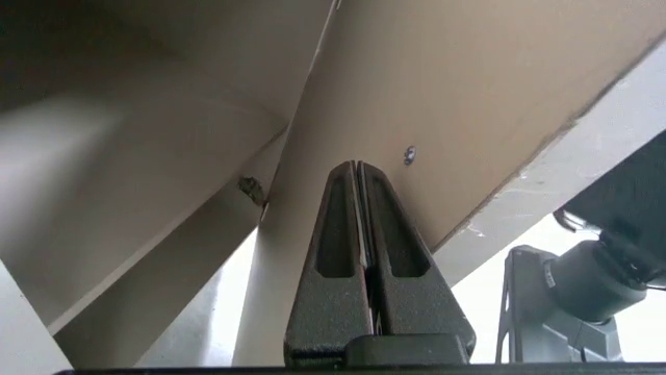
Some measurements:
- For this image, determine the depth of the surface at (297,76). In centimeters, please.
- ~44.0 cm.
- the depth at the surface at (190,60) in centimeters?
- ~48.7 cm.
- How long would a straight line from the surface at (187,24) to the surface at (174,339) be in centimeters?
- ~53.6 cm.
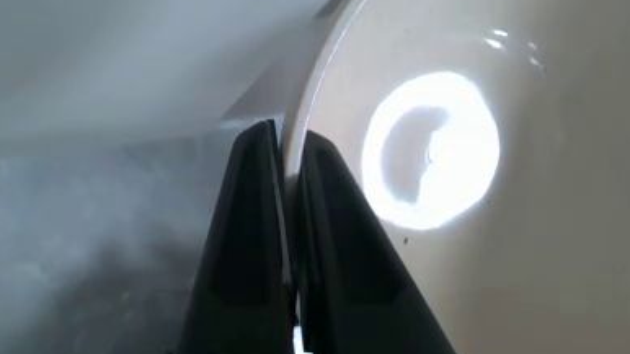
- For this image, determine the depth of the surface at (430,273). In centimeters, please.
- ~17.6 cm.
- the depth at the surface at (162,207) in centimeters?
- ~77.1 cm.
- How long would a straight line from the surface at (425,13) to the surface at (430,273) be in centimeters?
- ~8.0 cm.
